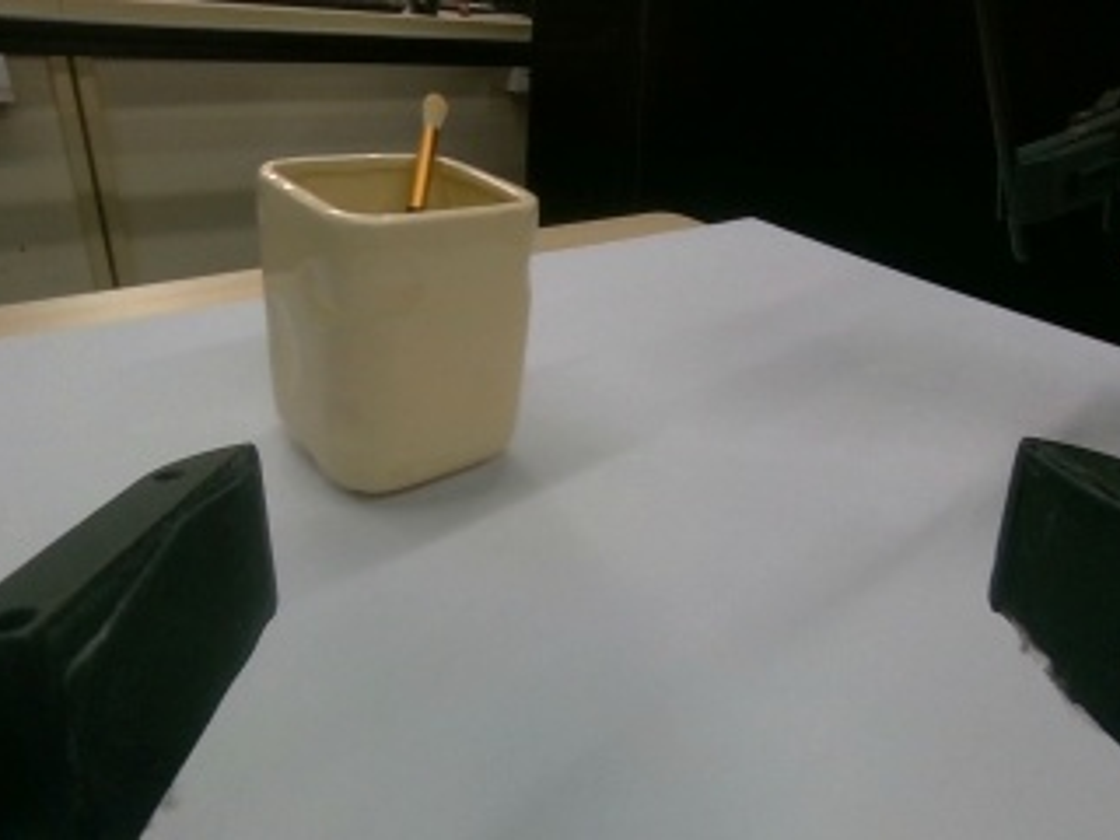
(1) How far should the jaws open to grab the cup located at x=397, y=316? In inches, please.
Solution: roughly 3.7 inches
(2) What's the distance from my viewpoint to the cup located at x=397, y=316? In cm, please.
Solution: roughly 24.6 centimetres
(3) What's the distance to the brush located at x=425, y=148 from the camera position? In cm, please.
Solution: roughly 30.4 centimetres
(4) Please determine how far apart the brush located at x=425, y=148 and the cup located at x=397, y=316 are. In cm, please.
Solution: roughly 9.5 centimetres
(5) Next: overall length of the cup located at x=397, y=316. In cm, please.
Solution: roughly 13.6 centimetres
